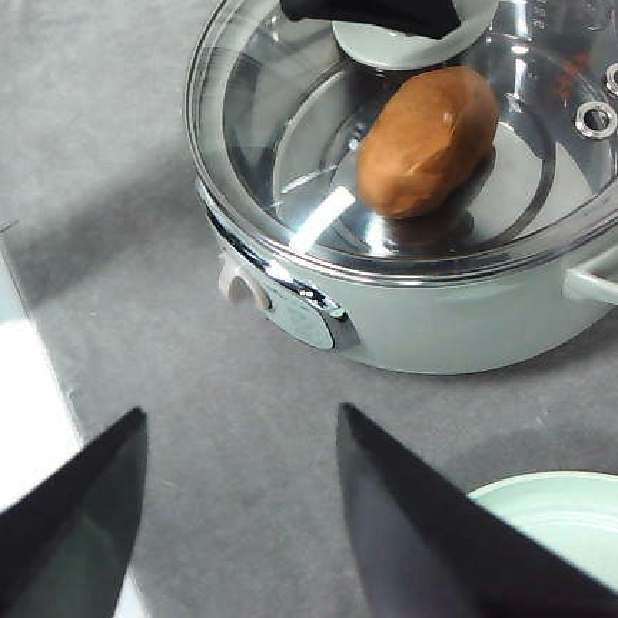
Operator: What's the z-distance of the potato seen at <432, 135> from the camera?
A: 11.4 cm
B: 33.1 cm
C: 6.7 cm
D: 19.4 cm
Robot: B: 33.1 cm
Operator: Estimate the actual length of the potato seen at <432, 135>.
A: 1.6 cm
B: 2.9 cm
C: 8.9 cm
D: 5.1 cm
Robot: C: 8.9 cm
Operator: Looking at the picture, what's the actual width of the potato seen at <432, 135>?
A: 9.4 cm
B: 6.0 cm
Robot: B: 6.0 cm
